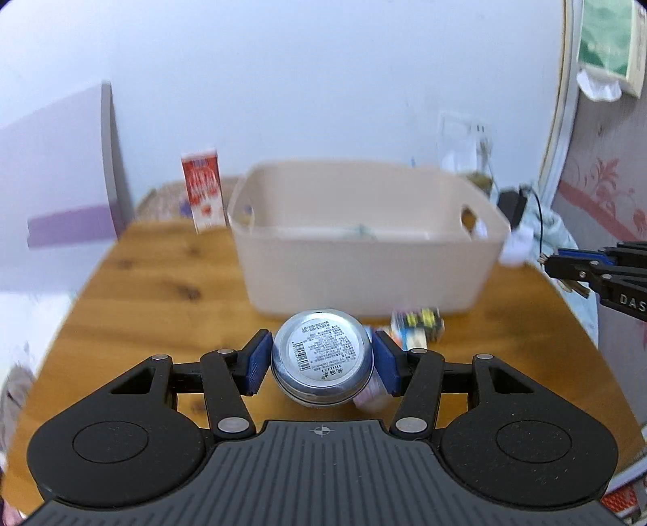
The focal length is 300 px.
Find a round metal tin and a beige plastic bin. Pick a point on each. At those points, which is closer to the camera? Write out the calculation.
Round metal tin: at (322, 353), depth ≈ 12.7 cm
Beige plastic bin: at (351, 253), depth ≈ 25.6 cm
Compare the depths: 12.7 < 25.6
Answer: round metal tin
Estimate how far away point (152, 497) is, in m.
0.04
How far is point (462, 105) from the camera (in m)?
0.60
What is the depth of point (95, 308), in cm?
32.2
